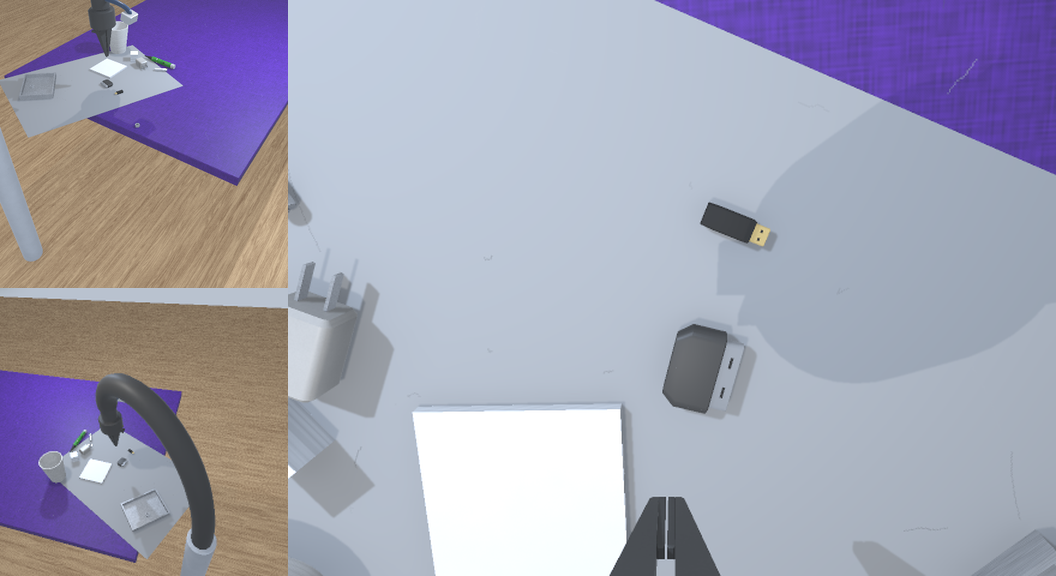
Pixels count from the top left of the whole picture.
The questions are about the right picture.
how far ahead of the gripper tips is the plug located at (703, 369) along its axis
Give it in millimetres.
Roughly 90 millimetres ahead of the tips.
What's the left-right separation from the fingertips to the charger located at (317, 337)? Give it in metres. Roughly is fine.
Should be 0.15 metres to the left.
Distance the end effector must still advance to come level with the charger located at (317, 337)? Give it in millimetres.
That'd be 79 millimetres.
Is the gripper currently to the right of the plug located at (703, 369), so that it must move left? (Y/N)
N
